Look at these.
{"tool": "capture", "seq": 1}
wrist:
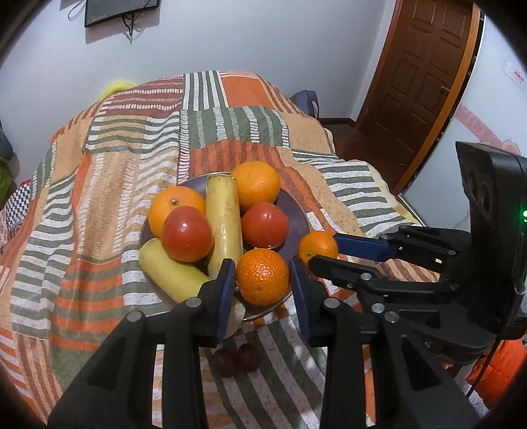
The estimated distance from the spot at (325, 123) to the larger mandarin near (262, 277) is 77.9 inches.
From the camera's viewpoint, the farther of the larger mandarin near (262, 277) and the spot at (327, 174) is the spot at (327, 174).
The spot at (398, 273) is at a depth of 8.7 inches.
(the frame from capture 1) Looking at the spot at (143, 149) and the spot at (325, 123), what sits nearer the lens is the spot at (143, 149).
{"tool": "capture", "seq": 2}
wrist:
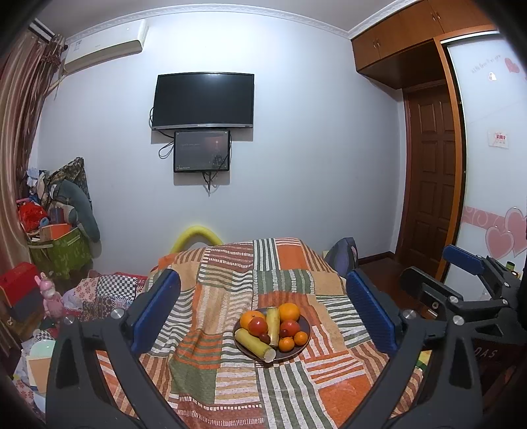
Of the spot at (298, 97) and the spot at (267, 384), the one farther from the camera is the spot at (298, 97).
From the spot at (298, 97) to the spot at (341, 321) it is 60.9 inches.
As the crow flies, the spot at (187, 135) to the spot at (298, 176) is 34.8 inches.
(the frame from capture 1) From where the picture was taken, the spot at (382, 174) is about 57.7 inches away.
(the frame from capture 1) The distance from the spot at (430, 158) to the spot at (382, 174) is 24.2 inches.
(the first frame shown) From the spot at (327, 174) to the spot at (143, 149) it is 12.4 inches.
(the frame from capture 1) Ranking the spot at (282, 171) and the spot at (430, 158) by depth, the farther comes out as the spot at (430, 158).
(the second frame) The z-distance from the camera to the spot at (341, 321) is 17.8 inches.
